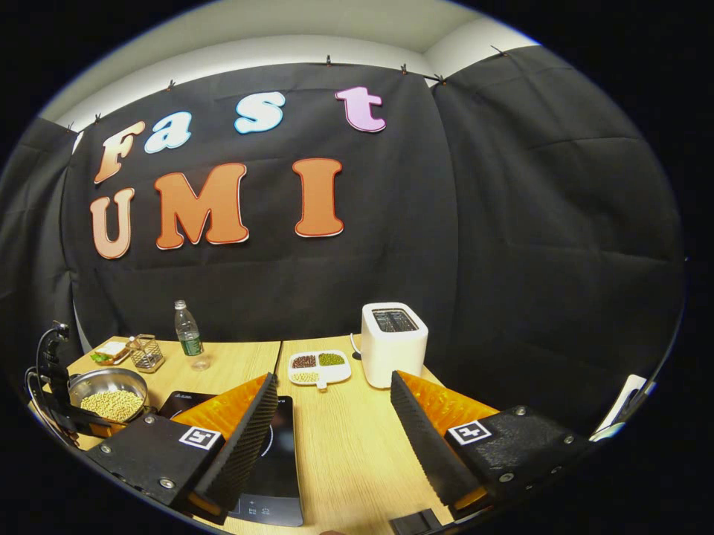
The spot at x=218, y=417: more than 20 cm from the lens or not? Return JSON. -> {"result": false}
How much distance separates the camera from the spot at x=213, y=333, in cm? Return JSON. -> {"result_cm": 75.4}
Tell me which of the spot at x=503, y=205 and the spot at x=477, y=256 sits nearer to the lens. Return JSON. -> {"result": "spot at x=503, y=205"}
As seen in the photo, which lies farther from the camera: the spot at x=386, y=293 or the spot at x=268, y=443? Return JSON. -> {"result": "spot at x=386, y=293"}
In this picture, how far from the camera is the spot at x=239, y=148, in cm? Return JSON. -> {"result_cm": 68.6}
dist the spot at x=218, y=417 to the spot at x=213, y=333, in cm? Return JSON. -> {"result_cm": 85.4}
